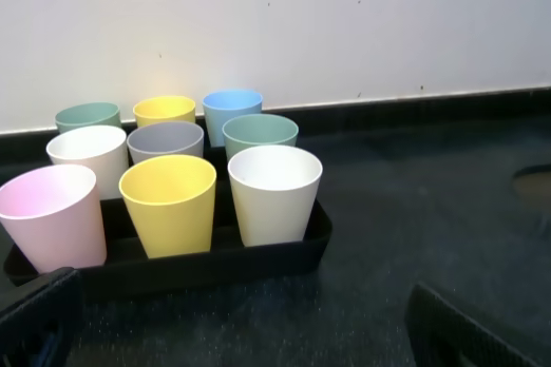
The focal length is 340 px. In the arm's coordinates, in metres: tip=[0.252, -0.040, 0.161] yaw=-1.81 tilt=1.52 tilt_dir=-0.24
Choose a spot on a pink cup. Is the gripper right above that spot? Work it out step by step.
Pink cup: at (50, 215)
Where the gripper would land: below the picture
Error right in the picture ≈ -0.131 m
Error up in the picture ≈ 0.119 m
Picture right, in the arm's axes = (cos(yaw), sin(yaw)) = (cos(-1.81), sin(-1.81)) = (-0.237, -0.972)
Picture up, in the arm's axes = (-sin(yaw), cos(yaw)) = (0.972, -0.237)
Move = error right * picture right + error up * picture up = -0.131 * (-0.237, -0.972) + 0.119 * (0.972, -0.237) = (0.147, 0.099) m
Goal = tip + move = (0.252, -0.040) + (0.147, 0.099) = (0.399, 0.059) m
Length of the move = sqrt(0.147^2 + 0.099^2) = 0.177 m
Lined up (within 0.02 m)? 0.177 >= 0.02, so no
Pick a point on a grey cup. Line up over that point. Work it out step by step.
Grey cup: at (165, 141)
Where the gripper would land: below the picture
Error right in the picture ≈ -0.087 m
Error up in the picture ≈ 0.275 m
Picture right, in the arm's axes = (cos(yaw), sin(yaw)) = (cos(-1.81), sin(-1.81)) = (-0.237, -0.972)
Picture up, in the arm's axes = (-sin(yaw), cos(yaw)) = (0.972, -0.237)
Move = error right * picture right + error up * picture up = -0.087 * (-0.237, -0.972) + 0.275 * (0.972, -0.237) = (0.288, 0.019) m
Goal = tip + move = (0.252, -0.040) + (0.288, 0.019) = (0.540, -0.021) m
Length of the move = sqrt(0.288^2 + 0.019^2) = 0.289 m
Lined up before the move (within 0.02 m)? 0.289 >= 0.02, so no
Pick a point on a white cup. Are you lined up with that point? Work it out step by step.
White cup: at (273, 194)
Where the gripper would land: below the picture
Error right in the picture ≈ 0.022 m
Error up in the picture ≈ 0.150 m
Picture right, in the arm's axes = (cos(yaw), sin(yaw)) = (cos(-1.81), sin(-1.81)) = (-0.237, -0.972)
Picture up, in the arm's axes = (-sin(yaw), cos(yaw)) = (0.972, -0.237)
Move = error right * picture right + error up * picture up = 0.022 * (-0.237, -0.972) + 0.150 * (0.972, -0.237) = (0.141, -0.057) m
Goal = tip + move = (0.252, -0.040) + (0.141, -0.057) = (0.393, -0.097) m
Length of the move = sqrt(0.141^2 + (-0.057)^2) = 0.152 m
Lined up (within 0.02 m)? 0.152 >= 0.02, so no
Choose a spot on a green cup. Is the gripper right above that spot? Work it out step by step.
Green cup: at (260, 134)
Where the gripper would land: below the picture
Error right in the picture ≈ 0.016 m
Error up in the picture ≈ 0.291 m
Picture right, in the arm's axes = (cos(yaw), sin(yaw)) = (cos(-1.81), sin(-1.81)) = (-0.237, -0.972)
Picture up, in the arm's axes = (-sin(yaw), cos(yaw)) = (0.972, -0.237)
Move = error right * picture right + error up * picture up = 0.016 * (-0.237, -0.972) + 0.291 * (0.972, -0.237) = (0.279, -0.085) m
Goal = tip + move = (0.252, -0.040) + (0.279, -0.085) = (0.531, -0.125) m
Length of the move = sqrt(0.279^2 + (-0.085)^2) = 0.292 m
Lined up (within 0.02 m)? 0.292 >= 0.02, so no
